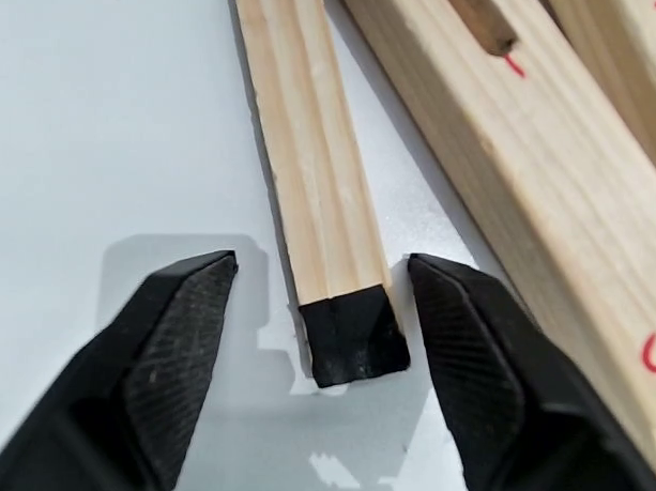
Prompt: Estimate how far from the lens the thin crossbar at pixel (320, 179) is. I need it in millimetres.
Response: 97 millimetres

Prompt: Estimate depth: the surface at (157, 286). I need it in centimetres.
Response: 6.7 centimetres

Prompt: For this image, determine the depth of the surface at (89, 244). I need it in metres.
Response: 0.103 metres

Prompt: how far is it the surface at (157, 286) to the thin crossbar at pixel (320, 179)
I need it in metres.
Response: 0.053 metres

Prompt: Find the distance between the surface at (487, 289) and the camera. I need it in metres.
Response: 0.068 metres

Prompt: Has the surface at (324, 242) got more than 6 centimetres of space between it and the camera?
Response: Yes

